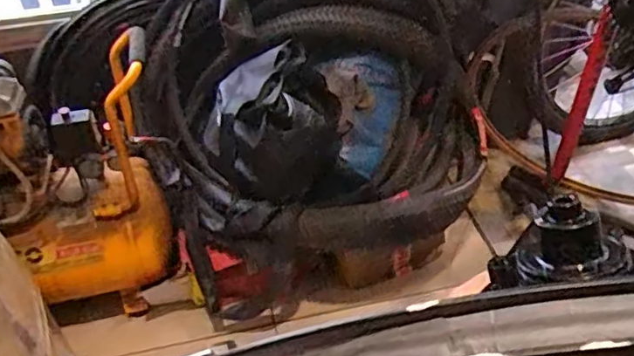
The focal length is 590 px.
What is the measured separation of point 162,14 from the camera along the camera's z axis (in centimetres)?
132.5

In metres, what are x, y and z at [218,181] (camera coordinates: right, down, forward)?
(-0.222, 0.007, 1.366)

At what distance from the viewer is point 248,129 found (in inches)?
47.17

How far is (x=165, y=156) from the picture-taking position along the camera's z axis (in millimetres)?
1333

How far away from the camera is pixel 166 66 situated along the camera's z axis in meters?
1.334

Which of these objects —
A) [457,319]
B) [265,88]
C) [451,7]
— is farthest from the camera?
[451,7]

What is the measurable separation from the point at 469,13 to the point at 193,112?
0.666 m

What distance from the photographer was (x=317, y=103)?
120.8 cm

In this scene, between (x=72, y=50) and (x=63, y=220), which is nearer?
(x=63, y=220)

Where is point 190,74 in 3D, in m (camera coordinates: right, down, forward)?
(-0.279, -0.232, 1.328)

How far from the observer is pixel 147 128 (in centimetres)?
135.8

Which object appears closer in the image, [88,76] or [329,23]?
[329,23]

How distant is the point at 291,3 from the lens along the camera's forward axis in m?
1.261

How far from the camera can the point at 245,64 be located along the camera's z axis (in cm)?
124.7

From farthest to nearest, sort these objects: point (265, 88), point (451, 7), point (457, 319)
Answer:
1. point (451, 7)
2. point (265, 88)
3. point (457, 319)

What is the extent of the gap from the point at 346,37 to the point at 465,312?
1.187 meters

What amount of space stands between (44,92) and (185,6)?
429mm

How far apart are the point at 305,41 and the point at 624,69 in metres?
0.992

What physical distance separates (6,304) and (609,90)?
1.622 m

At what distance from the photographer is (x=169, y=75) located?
131.9 centimetres

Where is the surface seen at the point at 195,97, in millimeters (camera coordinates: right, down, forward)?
(-269, -181, 1326)

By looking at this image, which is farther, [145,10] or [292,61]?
[145,10]

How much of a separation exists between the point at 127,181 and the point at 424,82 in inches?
26.71
